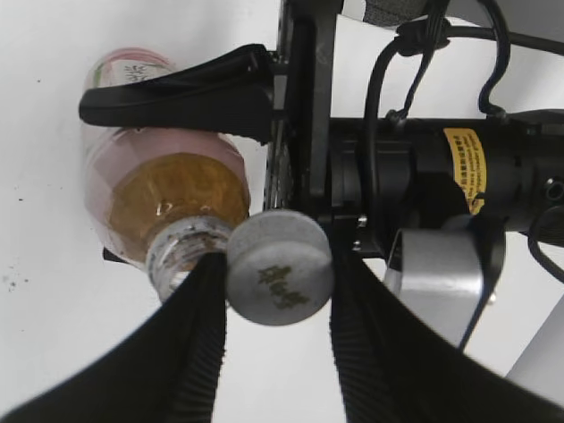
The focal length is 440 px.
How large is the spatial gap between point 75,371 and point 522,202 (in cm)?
39.5

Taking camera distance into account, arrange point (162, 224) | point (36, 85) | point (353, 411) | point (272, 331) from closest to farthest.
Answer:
point (353, 411)
point (162, 224)
point (36, 85)
point (272, 331)

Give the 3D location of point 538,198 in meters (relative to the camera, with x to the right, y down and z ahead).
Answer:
(0.111, -0.005, 0.190)

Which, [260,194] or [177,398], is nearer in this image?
[177,398]

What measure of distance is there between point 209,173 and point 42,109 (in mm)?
191

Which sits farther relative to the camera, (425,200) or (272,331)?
(272,331)

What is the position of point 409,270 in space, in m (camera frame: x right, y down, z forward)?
(0.038, 0.017, 0.130)

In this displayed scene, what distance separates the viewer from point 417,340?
0.079 metres

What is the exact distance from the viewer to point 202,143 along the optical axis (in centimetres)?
16.8

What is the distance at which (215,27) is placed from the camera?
0.304 metres

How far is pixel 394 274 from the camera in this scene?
0.138 meters

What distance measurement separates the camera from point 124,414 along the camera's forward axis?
0.058 meters

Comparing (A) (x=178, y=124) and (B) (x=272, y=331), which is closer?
(A) (x=178, y=124)

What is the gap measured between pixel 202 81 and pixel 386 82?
239 mm

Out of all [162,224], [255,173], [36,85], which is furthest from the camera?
[255,173]

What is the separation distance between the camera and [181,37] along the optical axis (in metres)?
0.299

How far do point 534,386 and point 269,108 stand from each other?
2.240 feet

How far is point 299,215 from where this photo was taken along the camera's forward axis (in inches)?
4.63

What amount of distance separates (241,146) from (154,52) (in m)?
0.096

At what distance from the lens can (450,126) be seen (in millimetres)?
192

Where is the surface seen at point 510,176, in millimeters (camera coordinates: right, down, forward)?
(97, -15, 186)

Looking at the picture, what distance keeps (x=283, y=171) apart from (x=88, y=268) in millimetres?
243

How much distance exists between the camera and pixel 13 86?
0.915 ft
